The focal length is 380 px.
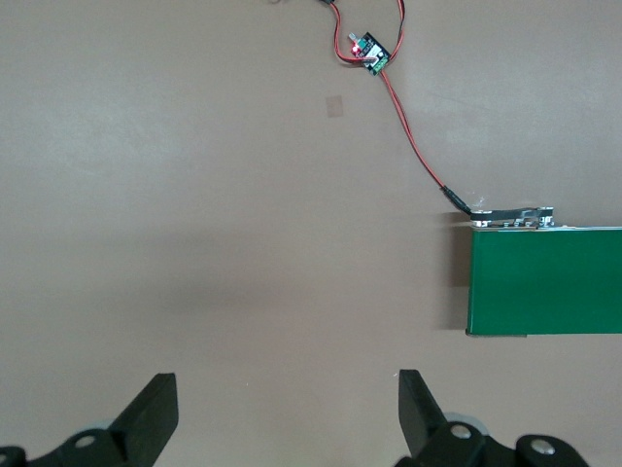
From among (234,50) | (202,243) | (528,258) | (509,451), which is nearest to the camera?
(509,451)

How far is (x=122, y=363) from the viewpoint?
2.100 ft

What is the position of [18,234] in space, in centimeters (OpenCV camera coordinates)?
(-48.0, -0.5, 60.7)

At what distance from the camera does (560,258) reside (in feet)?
1.65

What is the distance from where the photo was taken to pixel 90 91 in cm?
56.0

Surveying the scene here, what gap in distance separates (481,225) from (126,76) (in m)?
0.55

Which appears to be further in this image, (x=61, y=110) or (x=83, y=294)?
(x=83, y=294)

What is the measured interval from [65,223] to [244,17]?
1.388 ft

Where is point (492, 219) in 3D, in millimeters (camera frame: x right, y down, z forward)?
(240, -25, 505)

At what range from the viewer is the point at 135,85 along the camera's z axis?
21.86 inches

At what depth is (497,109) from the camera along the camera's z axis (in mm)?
536

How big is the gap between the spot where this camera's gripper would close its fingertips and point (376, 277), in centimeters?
44.2

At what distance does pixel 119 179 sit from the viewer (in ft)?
1.91

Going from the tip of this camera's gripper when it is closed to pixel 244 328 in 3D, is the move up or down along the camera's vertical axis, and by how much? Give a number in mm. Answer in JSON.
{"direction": "down", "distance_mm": 86}

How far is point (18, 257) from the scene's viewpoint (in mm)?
614

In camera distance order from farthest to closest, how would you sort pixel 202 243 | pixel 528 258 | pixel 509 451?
pixel 202 243 → pixel 528 258 → pixel 509 451

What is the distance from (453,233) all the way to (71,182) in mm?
599

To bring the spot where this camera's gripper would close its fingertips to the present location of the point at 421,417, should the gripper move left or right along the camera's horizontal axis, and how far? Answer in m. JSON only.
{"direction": "right", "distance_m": 0.044}

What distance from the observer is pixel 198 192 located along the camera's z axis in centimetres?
58.1

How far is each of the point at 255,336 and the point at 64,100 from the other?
46.7cm

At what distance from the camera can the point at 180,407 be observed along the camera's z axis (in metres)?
0.65

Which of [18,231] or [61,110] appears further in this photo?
[18,231]

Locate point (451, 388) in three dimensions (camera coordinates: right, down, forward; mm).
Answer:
(227, 250, 620)

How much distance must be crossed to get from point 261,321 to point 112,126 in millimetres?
380

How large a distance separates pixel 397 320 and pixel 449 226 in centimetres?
17.0

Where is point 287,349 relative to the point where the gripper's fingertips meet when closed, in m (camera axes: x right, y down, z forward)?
(-0.034, 0.122, 0.457)

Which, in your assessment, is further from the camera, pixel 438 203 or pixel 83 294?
pixel 83 294
